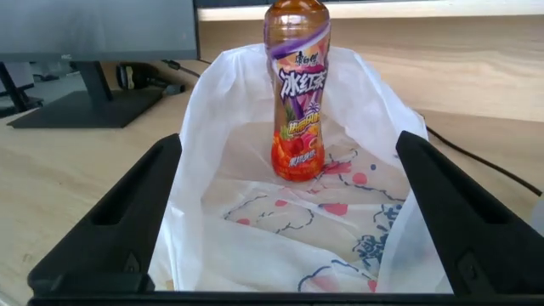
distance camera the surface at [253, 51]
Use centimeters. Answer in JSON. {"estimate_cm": 33.5}
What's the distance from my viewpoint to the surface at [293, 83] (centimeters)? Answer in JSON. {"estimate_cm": 27.5}
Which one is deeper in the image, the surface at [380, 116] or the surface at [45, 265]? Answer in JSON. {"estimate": "surface at [380, 116]"}
